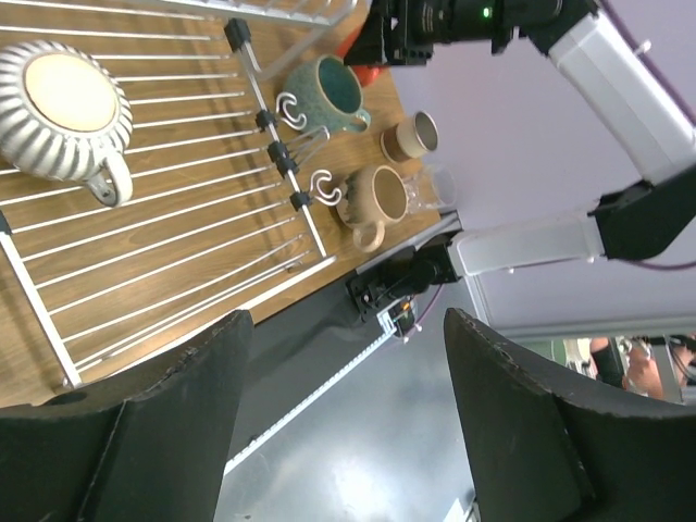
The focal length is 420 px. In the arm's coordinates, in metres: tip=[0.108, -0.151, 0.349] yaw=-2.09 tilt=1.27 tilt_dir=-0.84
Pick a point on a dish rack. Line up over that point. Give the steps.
Dish rack: pixel (288, 261)
Where the gripper would land: (77, 347)
Offset right in the picture ≈ 0.237 m
Offset up in the picture ≈ 0.124 m
Picture right, in the arm's axes = (cos(yaw), sin(yaw)) = (cos(-2.09), sin(-2.09)) = (-0.496, -0.868)
Picture up, in the arm's axes = (-sin(yaw), cos(yaw)) = (0.868, -0.496)
Move = offset right × picture right + offset up × picture up = 0.237 × (-0.496, -0.868) + 0.124 × (0.868, -0.496) = (-0.010, -0.267) m
Target = tip + move = (0.108, -0.151) + (-0.010, -0.267) = (0.098, -0.418) m
Length of the move = √((-0.010)² + (-0.267)²) = 0.267 m
Lined up before moving (within 0.02 m)? 0.267 ≥ 0.02, so no
